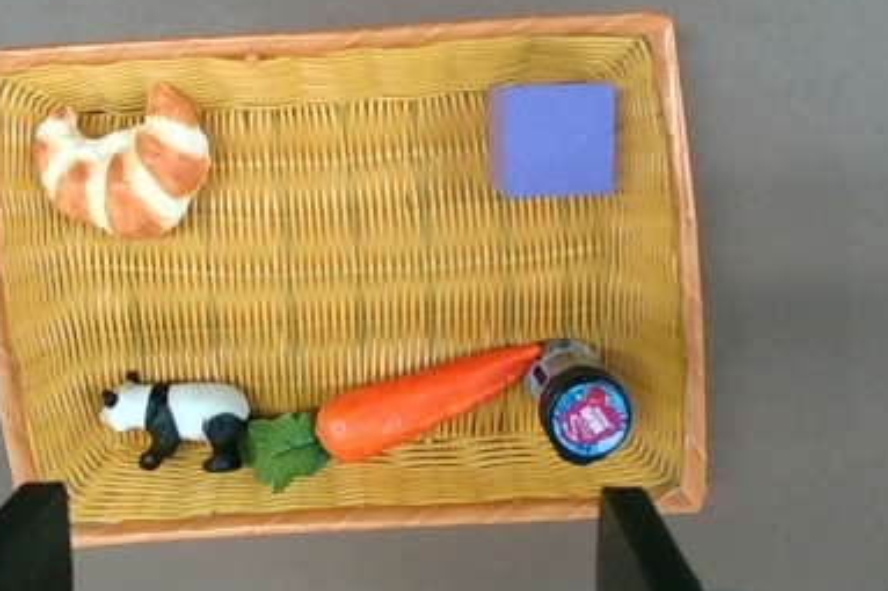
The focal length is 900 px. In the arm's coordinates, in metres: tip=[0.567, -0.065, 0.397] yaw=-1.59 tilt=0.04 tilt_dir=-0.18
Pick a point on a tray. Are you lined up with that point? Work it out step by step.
Tray: pixel (348, 253)
Spot straight below the gripper: (371, 267)
Error right in the image ≈ -0.014 m
Error up in the image ≈ 0.010 m
Image right, in the arm's axes = (cos(yaw), sin(yaw)) = (cos(-1.59), sin(-1.59)) = (-0.019, -1.000)
Image up, in the arm's axes = (-sin(yaw), cos(yaw)) = (1.000, -0.019)
Move = error right * image right + error up * image up = -0.014 * (-0.019, -1.000) + 0.010 * (1.000, -0.019) = (0.010, 0.014) m
Goal = tip + move = (0.567, -0.065) + (0.010, 0.014) = (0.577, -0.051) m
Distance to move = sqrt(0.010^2 + 0.014^2) = 0.017 m
Lined up (within 0.02 m)? 0.017 < 0.02, so yes
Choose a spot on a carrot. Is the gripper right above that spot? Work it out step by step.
Carrot: pixel (369, 420)
Spot straight below the gripper: (371, 267)
Error right in the image ≈ -0.002 m
Error up in the image ≈ -0.087 m
Image right, in the arm's axes = (cos(yaw), sin(yaw)) = (cos(-1.59), sin(-1.59)) = (-0.019, -1.000)
Image up, in the arm's axes = (-sin(yaw), cos(yaw)) = (1.000, -0.019)
Move = error right * image right + error up * image up = -0.002 * (-0.019, -1.000) + (-0.087) * (1.000, -0.019) = (-0.087, 0.004) m
Goal = tip + move = (0.567, -0.065) + (-0.087, 0.004) = (0.480, -0.061) m
Distance to move = sqrt((-0.087)^2 + 0.004^2) = 0.087 m
Lined up (within 0.02 m)? 0.087 >= 0.02, so no
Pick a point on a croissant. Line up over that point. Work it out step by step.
Croissant: pixel (128, 179)
Spot straight below the gripper: (371, 267)
Error right in the image ≈ -0.135 m
Error up in the image ≈ 0.058 m
Image right, in the arm's axes = (cos(yaw), sin(yaw)) = (cos(-1.59), sin(-1.59)) = (-0.019, -1.000)
Image up, in the arm's axes = (-sin(yaw), cos(yaw)) = (1.000, -0.019)
Move = error right * image right + error up * image up = -0.135 * (-0.019, -1.000) + 0.058 * (1.000, -0.019) = (0.061, 0.134) m
Goal = tip + move = (0.567, -0.065) + (0.061, 0.134) = (0.628, 0.069) m
Distance to move = sqrt(0.061^2 + 0.134^2) = 0.147 m
Lined up to begin with (within 0.02 m)? 0.147 >= 0.02, so no
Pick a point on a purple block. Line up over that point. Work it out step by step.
Purple block: pixel (550, 133)
Spot straight below the gripper: (371, 267)
Error right in the image ≈ 0.099 m
Error up in the image ≈ 0.081 m
Image right, in the arm's axes = (cos(yaw), sin(yaw)) = (cos(-1.59), sin(-1.59)) = (-0.019, -1.000)
Image up, in the arm's axes = (-sin(yaw), cos(yaw)) = (1.000, -0.019)
Move = error right * image right + error up * image up = 0.099 * (-0.019, -1.000) + 0.081 * (1.000, -0.019) = (0.079, -0.101) m
Goal = tip + move = (0.567, -0.065) + (0.079, -0.101) = (0.646, -0.166) m
Distance to move = sqrt(0.079^2 + (-0.101)^2) = 0.128 m
Lined up to begin with (within 0.02 m)? 0.128 >= 0.02, so no
